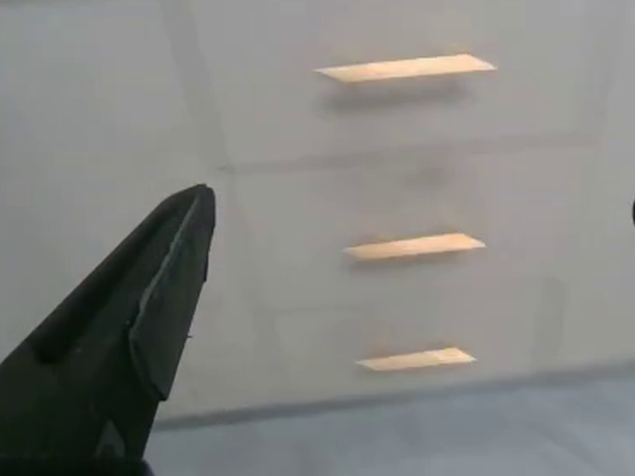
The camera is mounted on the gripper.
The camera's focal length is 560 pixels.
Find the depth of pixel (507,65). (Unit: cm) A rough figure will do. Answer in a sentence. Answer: From the lens, pixel (507,65) is about 54 cm away.
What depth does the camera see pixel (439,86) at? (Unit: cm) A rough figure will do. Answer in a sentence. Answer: The camera sees pixel (439,86) at a depth of 55 cm.
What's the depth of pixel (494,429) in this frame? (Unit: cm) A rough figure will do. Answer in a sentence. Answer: From the viewpoint of this photo, pixel (494,429) is 88 cm away.
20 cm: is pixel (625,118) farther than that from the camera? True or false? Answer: true
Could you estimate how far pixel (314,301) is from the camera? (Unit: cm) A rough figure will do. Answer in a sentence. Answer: In camera coordinates, pixel (314,301) has a depth of 76 cm.
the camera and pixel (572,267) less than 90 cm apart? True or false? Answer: true
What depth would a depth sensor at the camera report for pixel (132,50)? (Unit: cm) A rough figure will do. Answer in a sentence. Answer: Seen from the camera, pixel (132,50) lies at a depth of 53 cm.
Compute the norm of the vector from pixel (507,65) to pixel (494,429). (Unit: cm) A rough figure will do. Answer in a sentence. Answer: The straight-line distance between pixel (507,65) and pixel (494,429) is 59 cm.
